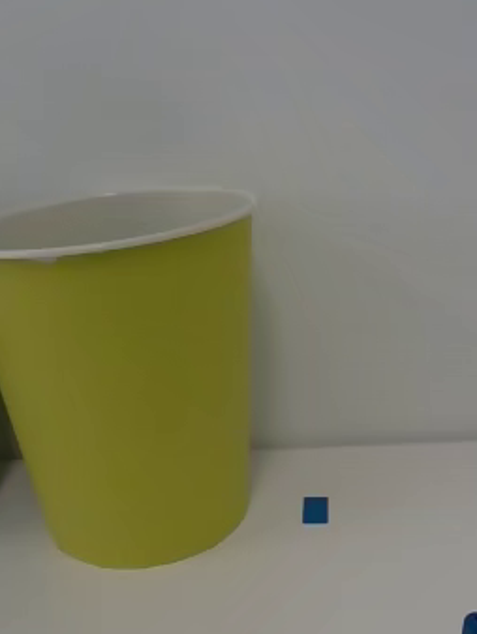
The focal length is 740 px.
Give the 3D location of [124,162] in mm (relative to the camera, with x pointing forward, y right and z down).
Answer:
(591, -89, -118)

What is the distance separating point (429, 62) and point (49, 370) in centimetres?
34.1

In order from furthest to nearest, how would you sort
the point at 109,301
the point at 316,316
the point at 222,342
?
the point at 316,316 > the point at 222,342 > the point at 109,301

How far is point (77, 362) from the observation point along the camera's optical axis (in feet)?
1.421

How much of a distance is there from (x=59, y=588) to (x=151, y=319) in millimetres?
202

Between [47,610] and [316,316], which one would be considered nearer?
[47,610]

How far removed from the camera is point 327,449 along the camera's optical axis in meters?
0.648

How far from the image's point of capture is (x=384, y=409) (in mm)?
643

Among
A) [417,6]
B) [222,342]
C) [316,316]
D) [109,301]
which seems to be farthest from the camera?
[316,316]

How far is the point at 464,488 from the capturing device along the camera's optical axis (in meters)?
0.568

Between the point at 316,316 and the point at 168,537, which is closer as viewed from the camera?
the point at 168,537

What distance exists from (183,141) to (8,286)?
218 mm

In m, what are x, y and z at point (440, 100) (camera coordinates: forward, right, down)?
(0.563, 0.142, -0.151)

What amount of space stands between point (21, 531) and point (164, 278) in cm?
25.9

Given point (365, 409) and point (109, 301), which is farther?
point (365, 409)

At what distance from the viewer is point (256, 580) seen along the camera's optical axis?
473 mm

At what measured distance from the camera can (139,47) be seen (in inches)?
22.18

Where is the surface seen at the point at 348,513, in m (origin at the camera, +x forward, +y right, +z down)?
(0.546, 0.082, 0.147)

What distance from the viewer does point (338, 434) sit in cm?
65.3

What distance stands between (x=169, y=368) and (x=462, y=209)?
0.900 ft

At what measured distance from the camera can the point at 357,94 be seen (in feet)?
1.855

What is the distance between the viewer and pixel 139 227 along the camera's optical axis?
592 millimetres

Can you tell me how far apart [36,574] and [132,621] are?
9.5 centimetres
